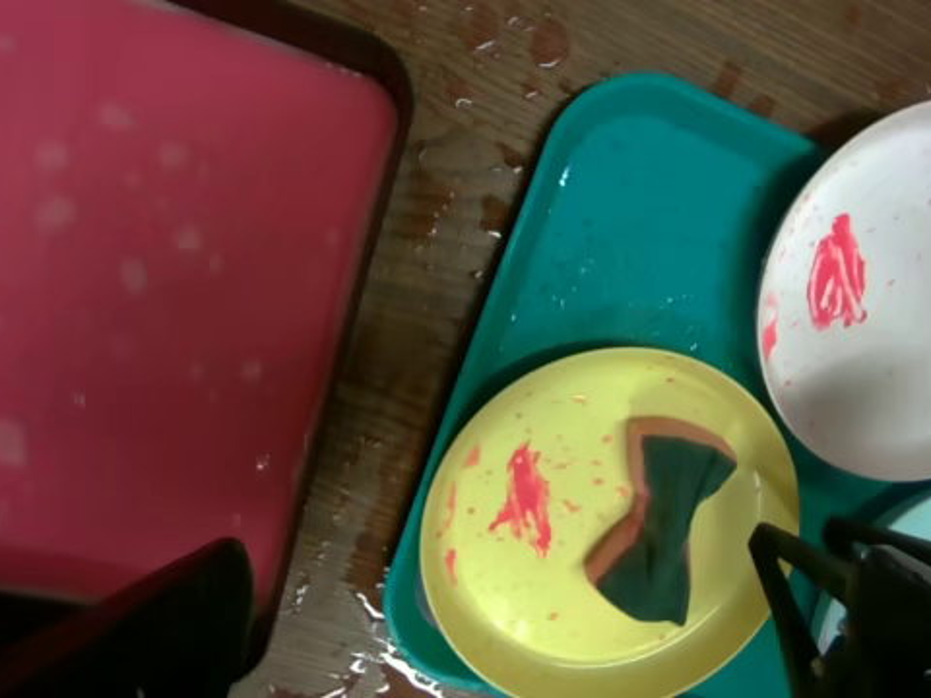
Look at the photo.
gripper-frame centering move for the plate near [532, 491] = 1.0 centimeters to the left, then 12.5 centimeters down.
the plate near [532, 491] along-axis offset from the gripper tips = 17.6 centimeters.
